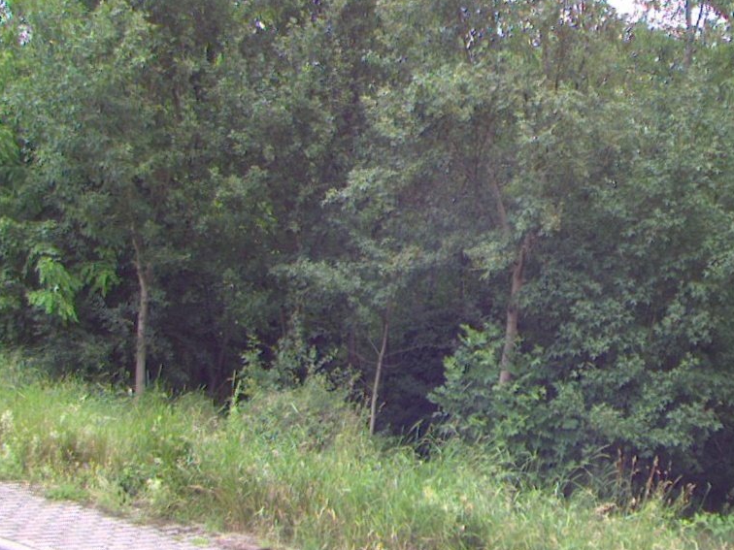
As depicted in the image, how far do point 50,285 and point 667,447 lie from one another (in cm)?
944

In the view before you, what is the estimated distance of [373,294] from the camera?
1305 cm

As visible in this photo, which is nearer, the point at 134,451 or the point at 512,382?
the point at 134,451

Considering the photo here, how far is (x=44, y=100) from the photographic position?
1513 cm

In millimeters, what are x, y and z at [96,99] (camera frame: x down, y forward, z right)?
(-2155, 13101, -3465)

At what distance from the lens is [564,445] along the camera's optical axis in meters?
10.3

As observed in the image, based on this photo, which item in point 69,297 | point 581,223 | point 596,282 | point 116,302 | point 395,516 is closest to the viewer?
point 395,516

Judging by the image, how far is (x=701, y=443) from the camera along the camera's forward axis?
1001 centimetres

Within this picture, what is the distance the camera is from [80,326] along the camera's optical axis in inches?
603

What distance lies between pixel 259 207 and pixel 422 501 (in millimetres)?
8484

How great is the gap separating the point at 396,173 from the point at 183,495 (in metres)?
7.29

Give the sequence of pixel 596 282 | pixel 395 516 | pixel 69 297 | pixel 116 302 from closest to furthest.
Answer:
pixel 395 516 → pixel 596 282 → pixel 69 297 → pixel 116 302

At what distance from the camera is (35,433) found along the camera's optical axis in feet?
27.1

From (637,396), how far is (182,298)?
7.96 metres

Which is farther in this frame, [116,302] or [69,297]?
[116,302]

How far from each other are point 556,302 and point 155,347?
22.9 ft

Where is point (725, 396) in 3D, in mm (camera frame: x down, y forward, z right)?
(1251, 9970, 3880)

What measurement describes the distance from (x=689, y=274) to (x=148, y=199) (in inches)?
337

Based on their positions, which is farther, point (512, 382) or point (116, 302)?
point (116, 302)

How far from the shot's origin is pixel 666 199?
9.87 m

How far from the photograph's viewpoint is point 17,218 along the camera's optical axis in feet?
53.4

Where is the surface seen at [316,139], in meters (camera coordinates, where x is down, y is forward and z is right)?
(-1.81, 13.80, -0.68)

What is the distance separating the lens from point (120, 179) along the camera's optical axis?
43.8 feet
